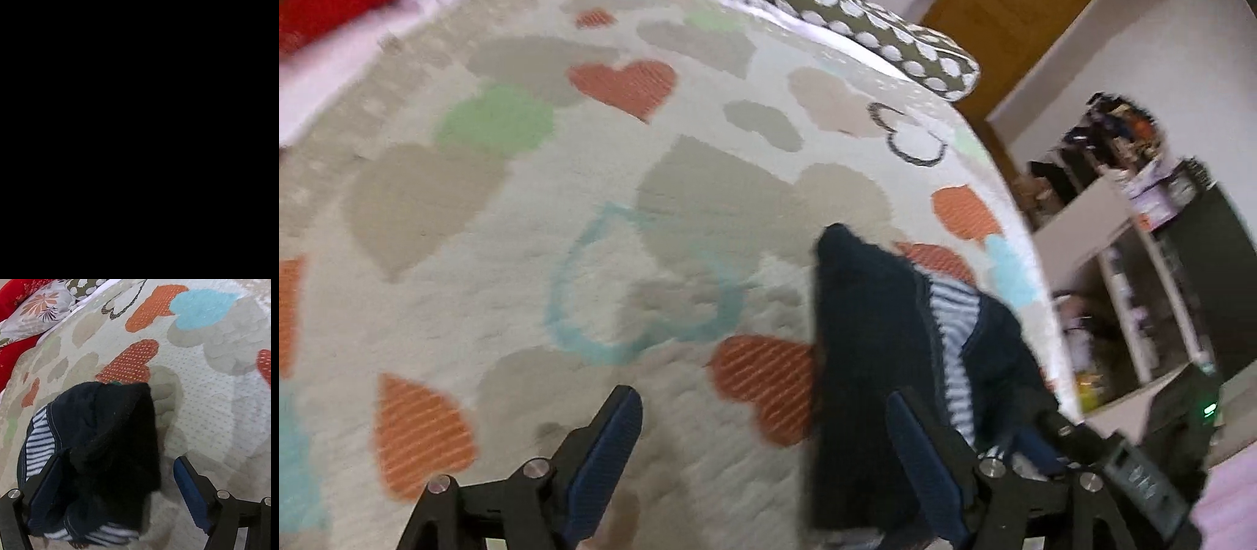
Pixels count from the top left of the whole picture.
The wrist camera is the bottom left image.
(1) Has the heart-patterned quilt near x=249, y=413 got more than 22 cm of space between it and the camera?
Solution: Nope.
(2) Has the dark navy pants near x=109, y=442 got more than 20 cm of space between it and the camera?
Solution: Nope.
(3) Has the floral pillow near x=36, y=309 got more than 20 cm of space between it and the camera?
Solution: Yep.
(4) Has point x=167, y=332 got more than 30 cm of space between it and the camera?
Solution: Nope.
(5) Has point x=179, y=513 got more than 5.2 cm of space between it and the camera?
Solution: Yep.
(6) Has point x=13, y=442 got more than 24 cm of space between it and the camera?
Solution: Yep.
